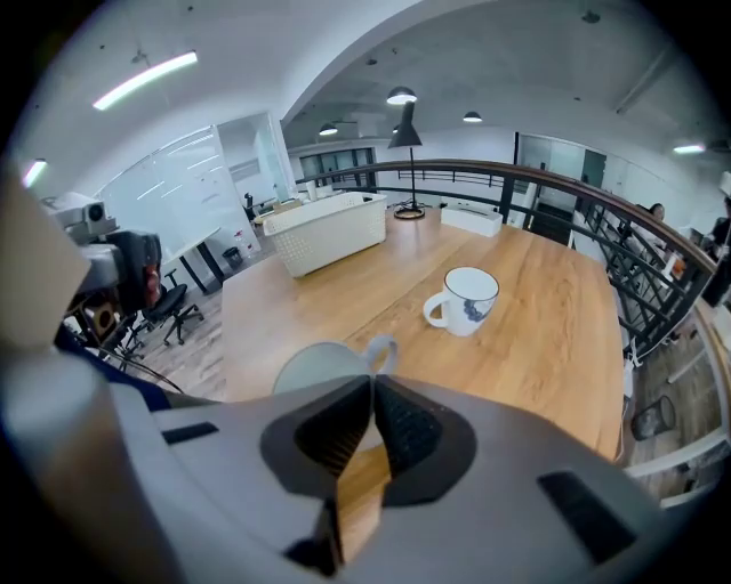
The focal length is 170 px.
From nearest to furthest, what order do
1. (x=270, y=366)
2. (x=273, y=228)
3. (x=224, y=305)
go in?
(x=270, y=366) → (x=224, y=305) → (x=273, y=228)

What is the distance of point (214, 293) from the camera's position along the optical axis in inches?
79.48

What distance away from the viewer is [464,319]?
0.724 ft

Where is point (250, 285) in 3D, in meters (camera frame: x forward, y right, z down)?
(0.476, -0.383, -0.015)

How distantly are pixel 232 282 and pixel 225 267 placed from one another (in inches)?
119.38

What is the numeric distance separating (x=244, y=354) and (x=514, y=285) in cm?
58.8

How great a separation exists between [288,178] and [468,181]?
538.7 centimetres

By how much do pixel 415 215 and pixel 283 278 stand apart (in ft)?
2.019

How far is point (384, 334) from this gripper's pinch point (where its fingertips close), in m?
0.181

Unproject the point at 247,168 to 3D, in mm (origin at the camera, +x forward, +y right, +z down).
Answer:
(3411, -3332, -3265)

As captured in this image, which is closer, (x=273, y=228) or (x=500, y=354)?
(x=500, y=354)

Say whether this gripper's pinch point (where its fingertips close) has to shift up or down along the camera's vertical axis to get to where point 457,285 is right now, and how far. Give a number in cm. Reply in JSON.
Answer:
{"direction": "up", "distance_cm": 6.0}

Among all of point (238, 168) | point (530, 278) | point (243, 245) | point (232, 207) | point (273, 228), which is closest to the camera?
point (530, 278)

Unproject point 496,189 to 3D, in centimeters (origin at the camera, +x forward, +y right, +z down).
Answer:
(423.8, 386.2, -314.7)

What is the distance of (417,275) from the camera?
39.7 cm

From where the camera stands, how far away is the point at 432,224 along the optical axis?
0.643 metres

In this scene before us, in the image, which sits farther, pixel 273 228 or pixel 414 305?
pixel 273 228

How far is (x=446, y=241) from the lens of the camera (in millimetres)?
514

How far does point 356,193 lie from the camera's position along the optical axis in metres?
0.609

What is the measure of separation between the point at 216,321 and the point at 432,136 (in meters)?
7.329

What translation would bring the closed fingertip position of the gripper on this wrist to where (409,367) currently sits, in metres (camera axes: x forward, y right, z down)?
(0.127, 0.060, 0.059)

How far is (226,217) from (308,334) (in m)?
3.339

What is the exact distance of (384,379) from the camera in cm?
9.8

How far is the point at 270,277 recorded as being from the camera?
49.2 centimetres

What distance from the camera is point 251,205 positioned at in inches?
151.78

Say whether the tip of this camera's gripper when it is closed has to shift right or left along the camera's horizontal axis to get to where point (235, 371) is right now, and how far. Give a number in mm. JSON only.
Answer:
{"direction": "left", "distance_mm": 248}

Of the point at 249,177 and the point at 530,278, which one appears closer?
the point at 530,278
